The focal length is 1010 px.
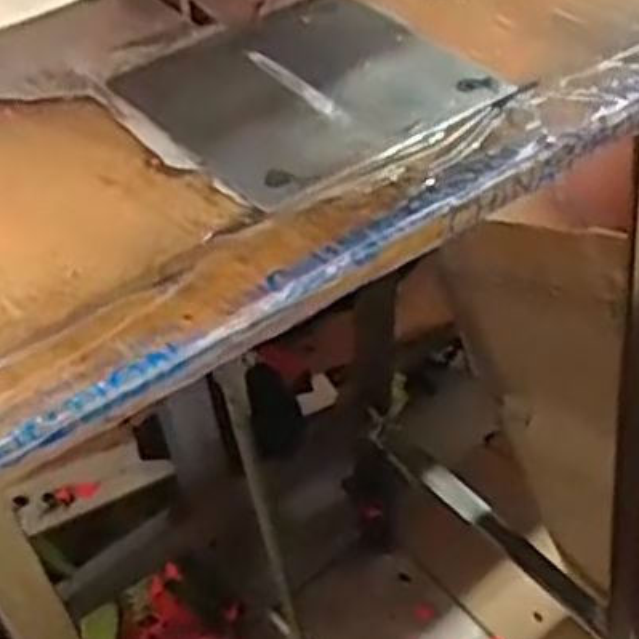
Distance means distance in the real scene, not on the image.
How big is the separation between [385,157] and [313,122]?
4.1 centimetres

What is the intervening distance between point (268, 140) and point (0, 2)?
182 mm

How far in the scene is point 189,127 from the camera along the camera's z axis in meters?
0.433

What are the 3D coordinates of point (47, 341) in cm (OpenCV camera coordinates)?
(-9.0, 0.8, 33.9)

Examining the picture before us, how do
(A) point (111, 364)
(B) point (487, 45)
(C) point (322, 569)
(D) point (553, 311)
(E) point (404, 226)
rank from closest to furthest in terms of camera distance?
(A) point (111, 364), (E) point (404, 226), (B) point (487, 45), (D) point (553, 311), (C) point (322, 569)

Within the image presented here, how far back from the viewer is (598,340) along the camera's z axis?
0.744 metres

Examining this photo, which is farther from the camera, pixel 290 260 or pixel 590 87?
pixel 590 87

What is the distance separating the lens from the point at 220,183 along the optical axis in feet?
1.302

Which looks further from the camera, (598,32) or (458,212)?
(598,32)

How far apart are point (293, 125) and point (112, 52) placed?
0.116 m

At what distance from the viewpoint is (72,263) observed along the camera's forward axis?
0.371m

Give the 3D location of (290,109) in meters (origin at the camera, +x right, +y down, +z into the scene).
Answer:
(-0.012, -0.086, 0.432)

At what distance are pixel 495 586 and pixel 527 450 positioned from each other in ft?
0.891

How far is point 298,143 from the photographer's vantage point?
1.351 feet

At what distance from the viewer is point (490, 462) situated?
1.259m

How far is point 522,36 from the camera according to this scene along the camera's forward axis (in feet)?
1.533

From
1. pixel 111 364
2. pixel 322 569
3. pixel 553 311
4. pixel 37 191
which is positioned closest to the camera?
pixel 111 364

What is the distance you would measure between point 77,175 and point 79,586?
677mm

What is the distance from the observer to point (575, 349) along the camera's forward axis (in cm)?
76.9

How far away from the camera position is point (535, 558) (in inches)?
35.62

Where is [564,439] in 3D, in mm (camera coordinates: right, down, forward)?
(209, 103, 849)

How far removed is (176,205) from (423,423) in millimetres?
971

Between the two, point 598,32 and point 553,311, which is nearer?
point 598,32
